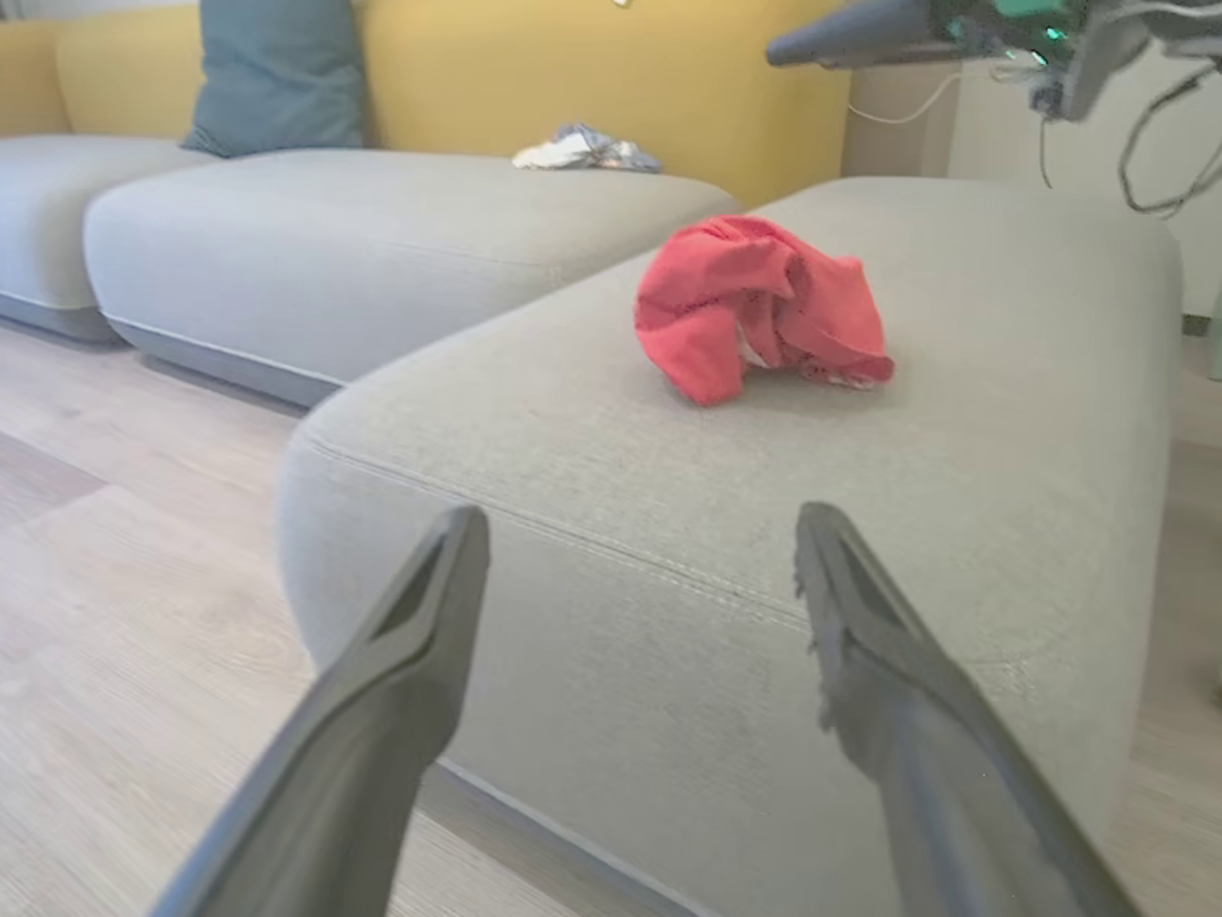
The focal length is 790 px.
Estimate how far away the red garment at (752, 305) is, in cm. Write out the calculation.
True size ≈ 14.4 cm
Edge pixels: (635, 320), (870, 292)
Size in the image = √((870 - 635)² + (320 - 292)²) = 237 px
Depth = focal length · true size / size in the image = 790 · 14.4 / 237 = 48.0 cm
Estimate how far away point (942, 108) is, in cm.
147.4
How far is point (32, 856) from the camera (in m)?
0.620
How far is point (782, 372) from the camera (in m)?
0.517
